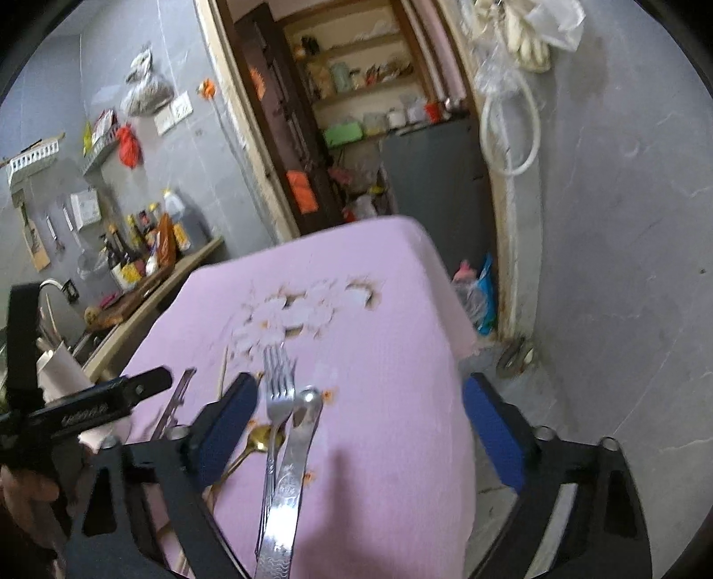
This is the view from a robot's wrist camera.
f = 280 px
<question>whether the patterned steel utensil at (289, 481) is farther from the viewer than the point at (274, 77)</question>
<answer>no</answer>
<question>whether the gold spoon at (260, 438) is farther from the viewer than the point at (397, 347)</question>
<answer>no</answer>
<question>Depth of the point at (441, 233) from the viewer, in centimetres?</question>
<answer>Close to 117.2 cm.</answer>
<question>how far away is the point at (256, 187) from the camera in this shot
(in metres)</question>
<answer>Approximately 0.777 m.</answer>
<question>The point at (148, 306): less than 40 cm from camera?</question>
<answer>no</answer>
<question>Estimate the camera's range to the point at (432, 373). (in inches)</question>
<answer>The camera is 7.5 in from the point at (432, 373).</answer>
